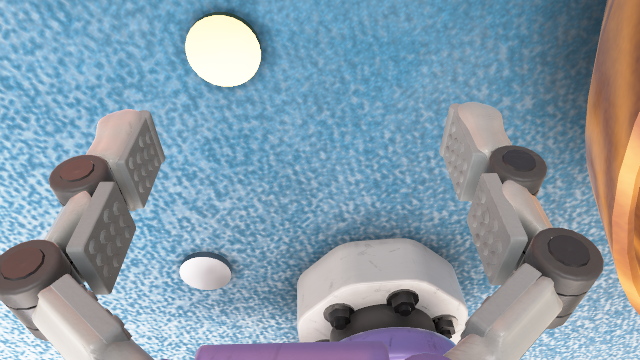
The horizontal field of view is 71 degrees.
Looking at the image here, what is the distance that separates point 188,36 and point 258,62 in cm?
4.2

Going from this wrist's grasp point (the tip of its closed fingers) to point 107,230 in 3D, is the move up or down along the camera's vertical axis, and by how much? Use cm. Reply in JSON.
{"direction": "down", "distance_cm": 2.6}

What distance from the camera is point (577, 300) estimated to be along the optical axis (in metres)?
0.087

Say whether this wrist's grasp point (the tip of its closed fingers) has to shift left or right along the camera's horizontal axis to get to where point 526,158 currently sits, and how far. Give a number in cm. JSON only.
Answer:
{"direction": "right", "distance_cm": 5.3}

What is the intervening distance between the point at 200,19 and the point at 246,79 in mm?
43

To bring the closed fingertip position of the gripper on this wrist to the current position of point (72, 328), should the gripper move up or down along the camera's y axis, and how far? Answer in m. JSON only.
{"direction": "down", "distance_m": 0.040}

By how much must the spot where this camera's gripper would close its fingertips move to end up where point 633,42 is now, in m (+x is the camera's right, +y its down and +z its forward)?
(0.121, -0.036, 0.036)

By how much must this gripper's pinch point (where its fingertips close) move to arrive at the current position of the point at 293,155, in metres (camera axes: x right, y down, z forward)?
(-0.014, -0.003, 0.191)

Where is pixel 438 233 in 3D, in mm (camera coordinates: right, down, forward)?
(99, 45, 376)

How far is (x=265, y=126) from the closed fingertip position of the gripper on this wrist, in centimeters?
17.9

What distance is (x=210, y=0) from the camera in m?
0.252

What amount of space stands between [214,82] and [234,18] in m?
0.043

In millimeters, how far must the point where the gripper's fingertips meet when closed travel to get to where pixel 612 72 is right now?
137

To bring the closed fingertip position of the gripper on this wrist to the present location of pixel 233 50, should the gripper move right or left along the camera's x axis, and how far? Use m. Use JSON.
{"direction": "left", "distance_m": 0.046}

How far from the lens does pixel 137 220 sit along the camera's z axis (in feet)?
1.162

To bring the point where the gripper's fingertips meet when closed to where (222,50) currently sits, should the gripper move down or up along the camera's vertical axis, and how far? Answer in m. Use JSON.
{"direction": "up", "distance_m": 0.062}

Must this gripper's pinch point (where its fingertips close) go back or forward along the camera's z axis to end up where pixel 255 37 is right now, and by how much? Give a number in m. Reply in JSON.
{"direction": "forward", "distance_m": 0.130}

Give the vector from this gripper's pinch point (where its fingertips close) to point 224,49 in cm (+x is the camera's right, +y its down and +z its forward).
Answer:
(-5.1, -6.2, 13.4)

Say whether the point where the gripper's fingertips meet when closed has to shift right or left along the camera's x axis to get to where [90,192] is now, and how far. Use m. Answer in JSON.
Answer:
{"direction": "left", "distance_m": 0.047}

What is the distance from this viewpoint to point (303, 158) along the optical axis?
1.058ft
